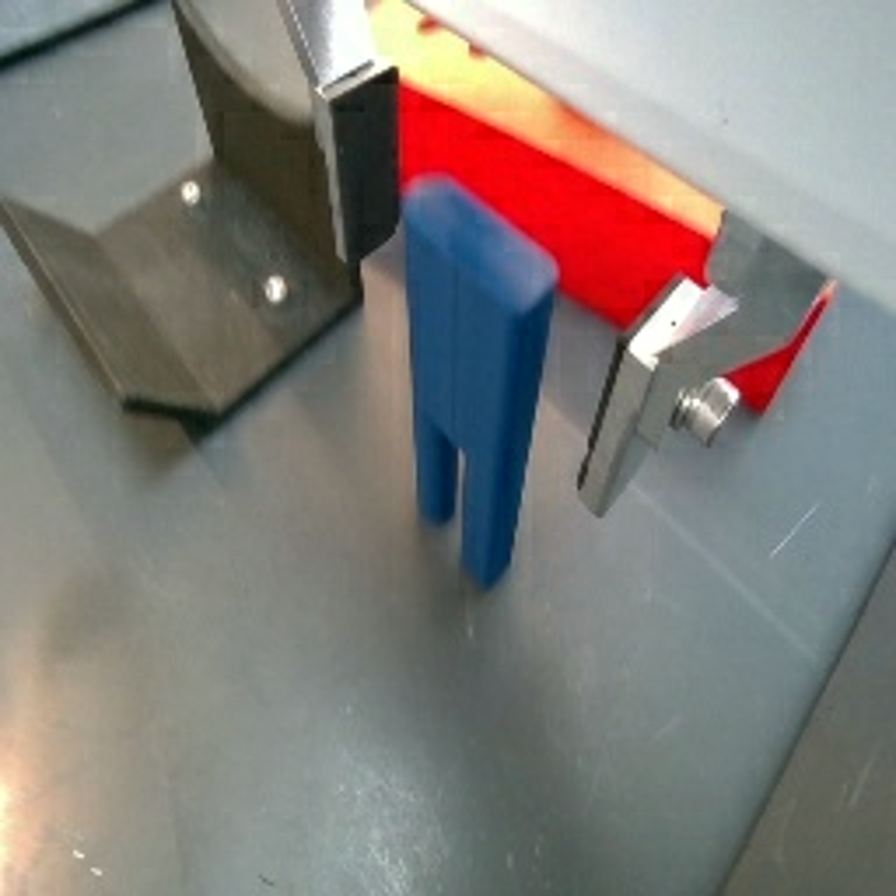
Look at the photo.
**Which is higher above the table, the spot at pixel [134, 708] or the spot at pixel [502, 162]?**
the spot at pixel [502, 162]

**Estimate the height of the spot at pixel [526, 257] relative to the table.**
about 101 millimeters

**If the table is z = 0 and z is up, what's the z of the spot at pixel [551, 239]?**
about 20 millimeters

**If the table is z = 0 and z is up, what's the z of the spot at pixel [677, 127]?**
about 140 millimeters

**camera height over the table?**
about 179 millimeters

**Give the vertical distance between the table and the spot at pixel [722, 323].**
about 114 millimeters

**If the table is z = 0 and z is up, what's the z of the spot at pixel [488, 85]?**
about 50 millimeters

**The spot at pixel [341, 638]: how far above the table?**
about 0 millimeters

